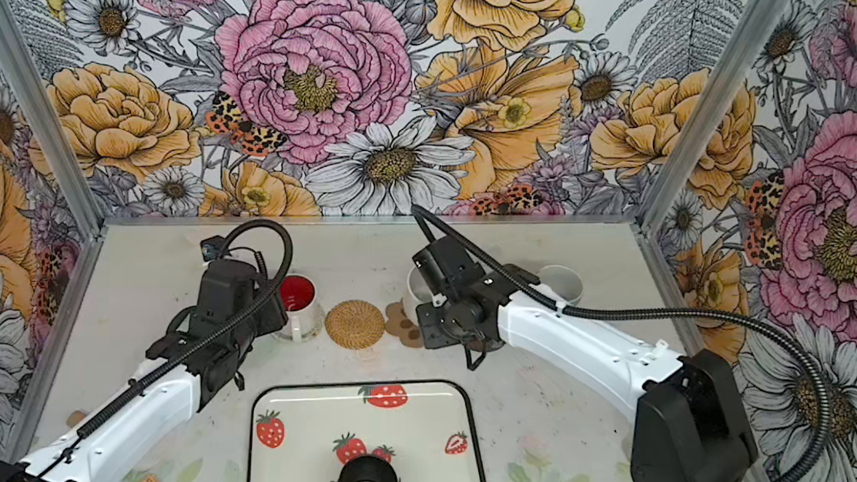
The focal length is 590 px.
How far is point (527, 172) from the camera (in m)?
1.20
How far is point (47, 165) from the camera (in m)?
1.12
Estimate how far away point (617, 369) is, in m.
0.53
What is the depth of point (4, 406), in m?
0.96
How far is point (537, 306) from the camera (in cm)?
61.0
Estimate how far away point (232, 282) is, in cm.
65.9
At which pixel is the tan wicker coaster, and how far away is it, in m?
(356, 325), 1.070 m
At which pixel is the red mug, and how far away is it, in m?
(302, 309), 0.992 m
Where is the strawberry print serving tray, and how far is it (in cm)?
(301, 435), 93.1 cm
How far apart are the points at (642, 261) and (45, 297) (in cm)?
117.5
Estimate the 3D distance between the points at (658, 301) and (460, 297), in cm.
64.0
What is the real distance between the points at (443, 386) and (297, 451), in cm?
26.2
